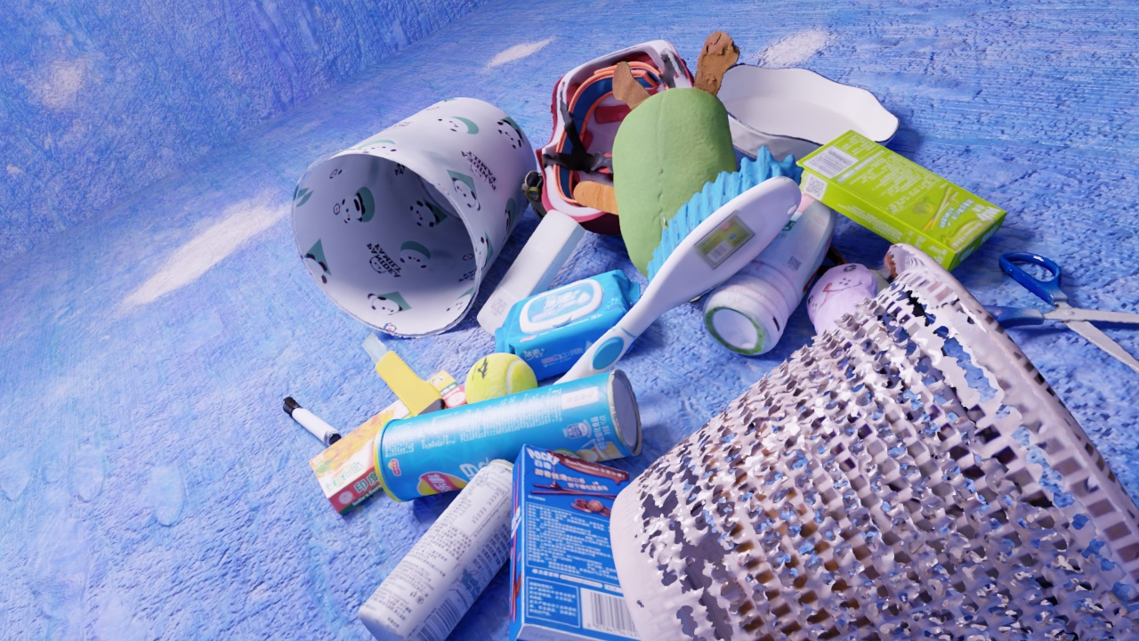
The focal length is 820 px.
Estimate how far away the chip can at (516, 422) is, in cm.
66.3
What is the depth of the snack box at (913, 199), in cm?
69.6
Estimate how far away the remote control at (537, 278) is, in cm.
86.7
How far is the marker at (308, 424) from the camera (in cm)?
85.9
